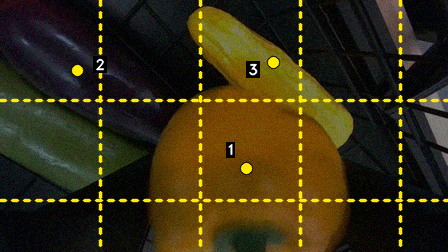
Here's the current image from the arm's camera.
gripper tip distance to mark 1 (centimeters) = 4.1
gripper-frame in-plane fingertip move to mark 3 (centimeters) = right by 1.7 / up by 4.4
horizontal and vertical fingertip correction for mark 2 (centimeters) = left by 8.3 / up by 4.1
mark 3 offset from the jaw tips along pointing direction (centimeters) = 3.3
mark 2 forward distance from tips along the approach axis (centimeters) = 1.8
